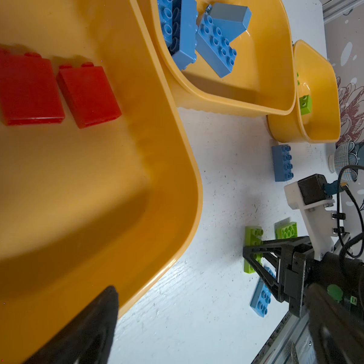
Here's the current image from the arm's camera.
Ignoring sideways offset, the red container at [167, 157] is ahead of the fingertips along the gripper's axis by 10.5 cm.
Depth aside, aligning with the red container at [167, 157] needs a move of 3.6 cm left and 2.3 cm up.
